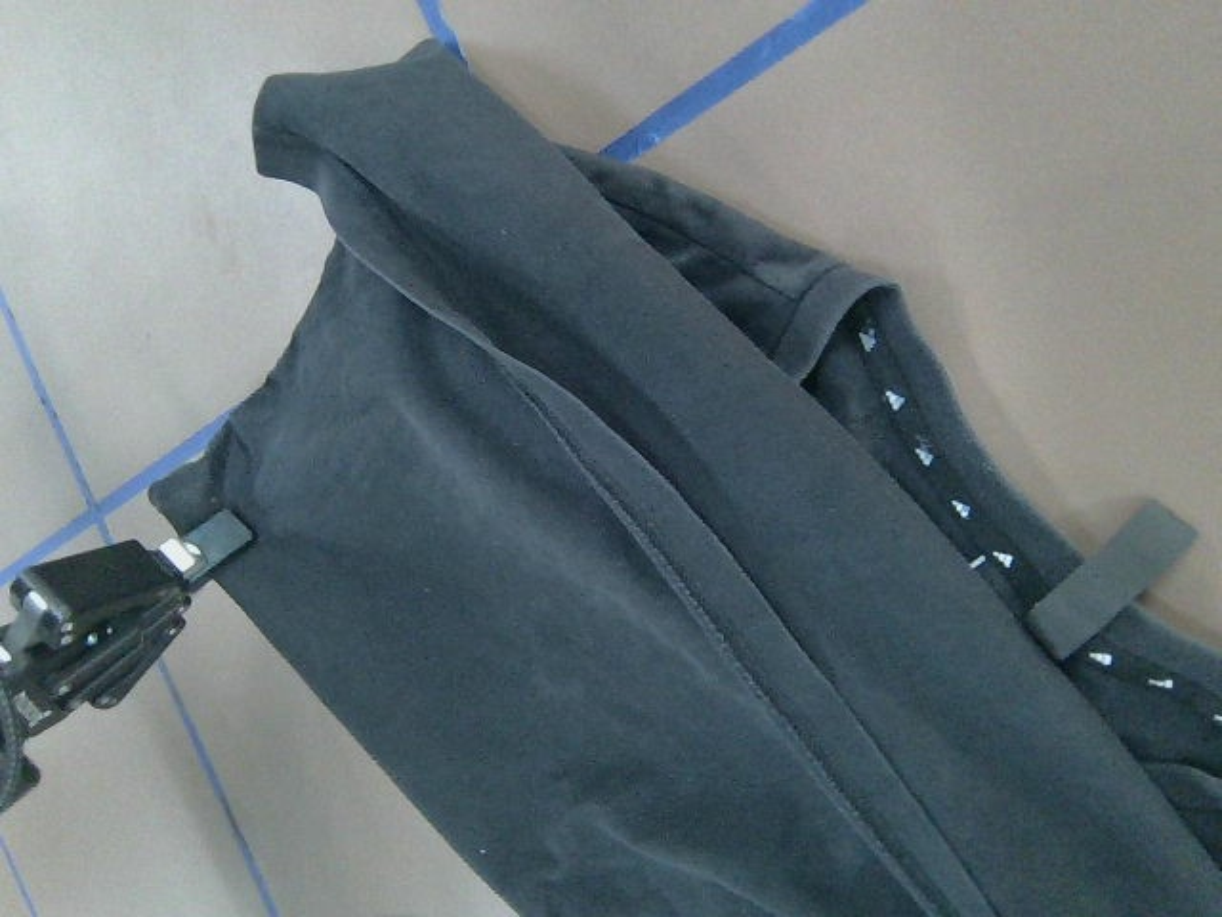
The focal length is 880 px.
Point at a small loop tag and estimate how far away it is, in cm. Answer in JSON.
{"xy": [1156, 535], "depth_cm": 25.3}
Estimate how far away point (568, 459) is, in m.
0.334
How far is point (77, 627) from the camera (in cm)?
35.2
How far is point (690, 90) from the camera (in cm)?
29.7
